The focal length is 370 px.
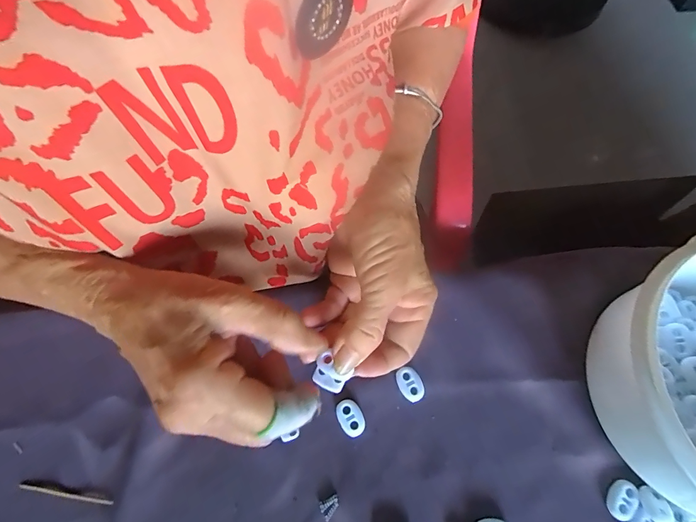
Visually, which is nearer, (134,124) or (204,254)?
(134,124)

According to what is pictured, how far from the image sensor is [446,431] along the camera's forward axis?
242 mm

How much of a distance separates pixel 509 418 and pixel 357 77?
0.752 feet

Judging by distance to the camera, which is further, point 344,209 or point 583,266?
point 583,266

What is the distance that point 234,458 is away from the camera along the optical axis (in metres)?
0.231

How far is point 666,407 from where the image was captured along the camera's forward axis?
17.8 centimetres

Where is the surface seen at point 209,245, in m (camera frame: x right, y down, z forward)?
(-0.088, -0.010, 0.239)

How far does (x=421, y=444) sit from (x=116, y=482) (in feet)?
0.622

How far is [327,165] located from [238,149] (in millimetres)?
48

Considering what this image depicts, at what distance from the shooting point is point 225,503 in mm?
223

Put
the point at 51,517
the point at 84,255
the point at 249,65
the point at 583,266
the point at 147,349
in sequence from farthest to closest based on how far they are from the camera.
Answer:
the point at 583,266
the point at 51,517
the point at 84,255
the point at 147,349
the point at 249,65

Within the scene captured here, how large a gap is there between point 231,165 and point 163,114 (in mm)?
37

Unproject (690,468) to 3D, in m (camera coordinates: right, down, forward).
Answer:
(0.157, 0.095, 0.171)

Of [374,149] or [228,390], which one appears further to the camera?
[374,149]

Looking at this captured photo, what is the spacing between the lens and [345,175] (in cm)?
21.3

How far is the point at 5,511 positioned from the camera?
8.75 inches

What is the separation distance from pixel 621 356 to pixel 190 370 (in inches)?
10.07

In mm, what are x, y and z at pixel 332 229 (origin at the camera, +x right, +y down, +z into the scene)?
(-10, -19, 232)

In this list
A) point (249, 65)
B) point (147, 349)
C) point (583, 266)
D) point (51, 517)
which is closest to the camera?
point (249, 65)

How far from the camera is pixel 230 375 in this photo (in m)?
0.175

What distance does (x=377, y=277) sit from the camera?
20.4 centimetres

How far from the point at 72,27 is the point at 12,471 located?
0.262 m

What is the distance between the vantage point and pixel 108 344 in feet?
0.882
